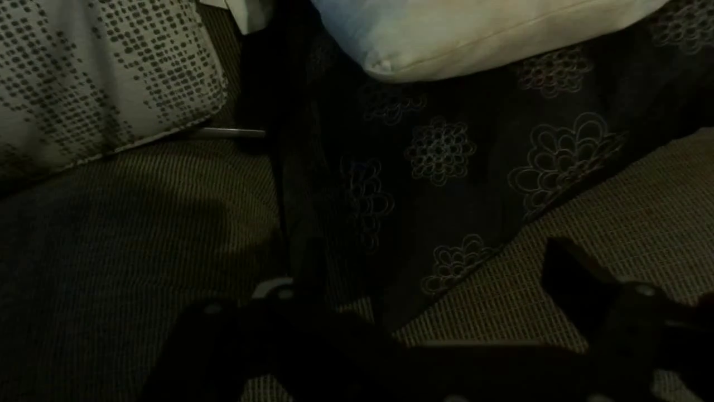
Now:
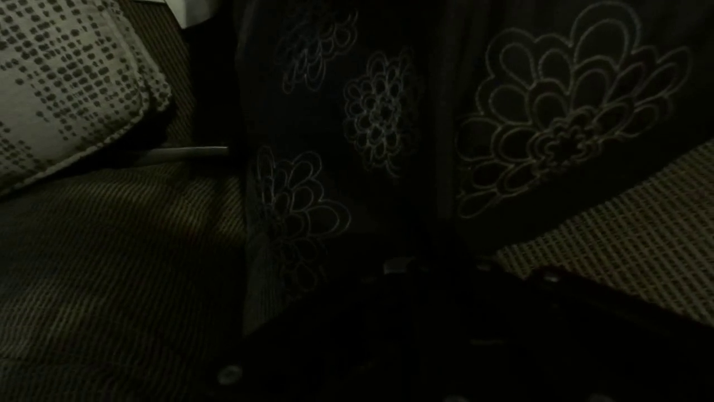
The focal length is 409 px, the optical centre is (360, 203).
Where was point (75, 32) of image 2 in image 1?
[183, 44]
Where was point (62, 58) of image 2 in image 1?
[172, 63]
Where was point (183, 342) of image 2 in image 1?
[260, 280]
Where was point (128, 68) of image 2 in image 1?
[216, 73]
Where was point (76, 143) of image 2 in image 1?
[167, 125]
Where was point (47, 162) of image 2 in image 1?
[138, 137]
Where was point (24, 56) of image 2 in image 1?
[144, 59]
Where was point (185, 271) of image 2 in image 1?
[251, 230]
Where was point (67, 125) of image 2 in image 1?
[164, 112]
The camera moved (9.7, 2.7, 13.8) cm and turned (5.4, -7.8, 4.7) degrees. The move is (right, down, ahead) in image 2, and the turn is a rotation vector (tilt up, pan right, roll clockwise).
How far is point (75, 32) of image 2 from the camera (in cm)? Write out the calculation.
Same point in image 1: (183, 44)
Lens distortion: small
Corrected for the turn = (183, 44) rotated by (-5.4, 7.8, -4.7) degrees = (240, 105)
Disparity in x = 240 - 75 = 165 px
Pixels from centre = 240 - 360 = -120 px
Depth = (focal length * move right - pixels from centre * move ahead) / disparity = (409 * 9.7 - (-120) * 13.8) / 165 = (3967.3 - (-1656)) / 165 = 5623.3 / 165 = 34.1 cm
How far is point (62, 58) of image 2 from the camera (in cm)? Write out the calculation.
Same point in image 1: (172, 63)
Lens distortion: small
Corrected for the turn = (172, 63) rotated by (-5.4, 7.8, -4.7) degrees = (231, 123)
Disparity in x = 231 - 62 = 169 px
Pixels from centre = 231 - 360 = -129 px
Depth = (focal length * move right - pixels from centre * move ahead) / disparity = (409 * 9.7 - (-129) * 13.8) / 169 = (3967.3 - (-1780.2)) / 169 = 5747.5 / 169 = 34.0 cm
